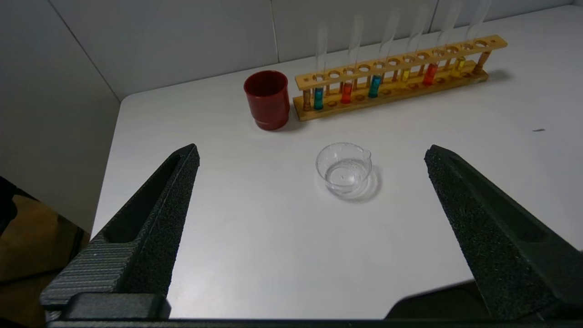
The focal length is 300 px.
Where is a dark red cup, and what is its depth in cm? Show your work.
Position in the image: (266, 83)
Edges: (261, 71), (279, 128)
Apparent span = √((279 − 261)² + (128 − 71)²) = 60 px
Real span ≈ 11.2 cm
Distance = focal length × real span / apparent span = 300 × 11.2 / 60 = 56.0 cm
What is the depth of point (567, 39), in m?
0.643
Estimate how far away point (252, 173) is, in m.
0.516
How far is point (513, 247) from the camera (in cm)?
7.3
